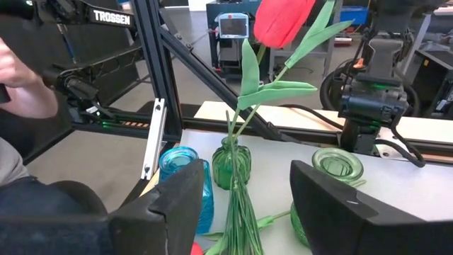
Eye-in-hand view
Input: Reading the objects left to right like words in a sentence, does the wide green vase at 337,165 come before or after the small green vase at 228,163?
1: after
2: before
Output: 1
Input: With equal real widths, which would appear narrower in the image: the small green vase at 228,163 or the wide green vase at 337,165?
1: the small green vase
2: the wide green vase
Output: 1
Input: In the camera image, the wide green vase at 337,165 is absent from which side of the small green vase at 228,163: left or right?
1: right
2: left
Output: 2
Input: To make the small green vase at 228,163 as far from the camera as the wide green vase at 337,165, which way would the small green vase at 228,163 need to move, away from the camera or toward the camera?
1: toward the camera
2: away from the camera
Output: 1
